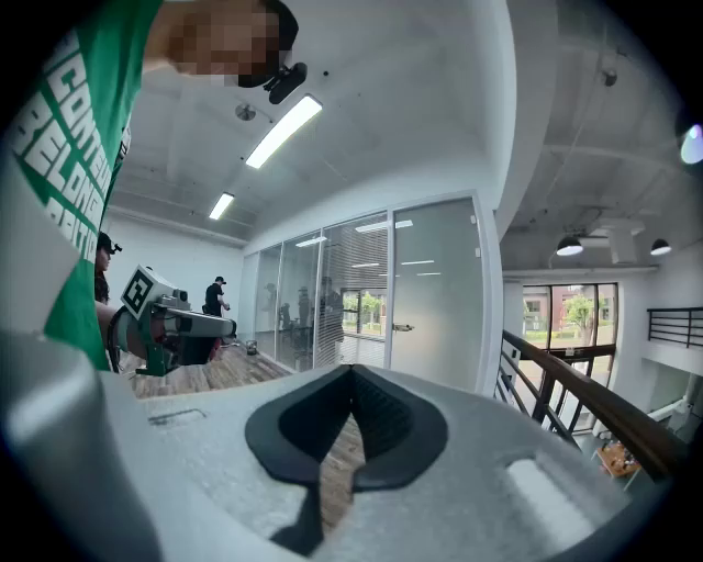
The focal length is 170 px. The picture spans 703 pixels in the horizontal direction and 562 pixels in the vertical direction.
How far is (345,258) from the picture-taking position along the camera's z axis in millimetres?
2105

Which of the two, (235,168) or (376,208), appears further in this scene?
(235,168)

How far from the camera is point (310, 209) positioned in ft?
8.71

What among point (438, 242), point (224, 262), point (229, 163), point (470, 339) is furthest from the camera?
point (224, 262)

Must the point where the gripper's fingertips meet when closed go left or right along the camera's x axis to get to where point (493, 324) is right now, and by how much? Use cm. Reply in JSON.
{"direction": "right", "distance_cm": 116.2}

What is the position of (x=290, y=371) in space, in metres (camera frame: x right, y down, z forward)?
(-1.039, 1.535, 2.442)

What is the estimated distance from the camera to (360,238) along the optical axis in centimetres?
200.7

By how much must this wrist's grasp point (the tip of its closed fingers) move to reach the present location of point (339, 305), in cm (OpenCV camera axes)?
(-16.2, 28.6, 195.8)

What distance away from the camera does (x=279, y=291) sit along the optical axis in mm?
2871

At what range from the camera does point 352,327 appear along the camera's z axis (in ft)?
6.31

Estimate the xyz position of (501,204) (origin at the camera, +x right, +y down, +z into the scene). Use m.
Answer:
(1.301, -0.653, 1.100)

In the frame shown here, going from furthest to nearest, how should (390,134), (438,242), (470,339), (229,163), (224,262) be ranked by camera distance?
(224,262) → (229,163) → (390,134) → (438,242) → (470,339)

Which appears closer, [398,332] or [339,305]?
[398,332]

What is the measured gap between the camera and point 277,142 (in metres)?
1.32

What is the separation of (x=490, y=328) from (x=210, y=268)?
17.989 feet

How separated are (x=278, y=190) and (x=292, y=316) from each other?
8.853ft

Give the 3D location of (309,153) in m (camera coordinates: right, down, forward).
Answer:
(-0.720, -2.054, 2.283)

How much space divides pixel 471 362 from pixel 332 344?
1.58m

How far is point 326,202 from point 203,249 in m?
3.64

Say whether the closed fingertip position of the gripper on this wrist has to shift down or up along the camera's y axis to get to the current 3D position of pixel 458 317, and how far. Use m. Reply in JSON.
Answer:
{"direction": "down", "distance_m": 0.297}

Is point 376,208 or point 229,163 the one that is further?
point 229,163

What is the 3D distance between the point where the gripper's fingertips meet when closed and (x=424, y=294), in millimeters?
1593

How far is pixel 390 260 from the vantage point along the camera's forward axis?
1.74 m

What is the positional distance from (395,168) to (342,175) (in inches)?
28.55

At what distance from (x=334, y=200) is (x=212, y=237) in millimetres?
3706

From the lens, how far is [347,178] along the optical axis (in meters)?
2.26

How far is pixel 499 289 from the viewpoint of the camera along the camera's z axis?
43.90 inches
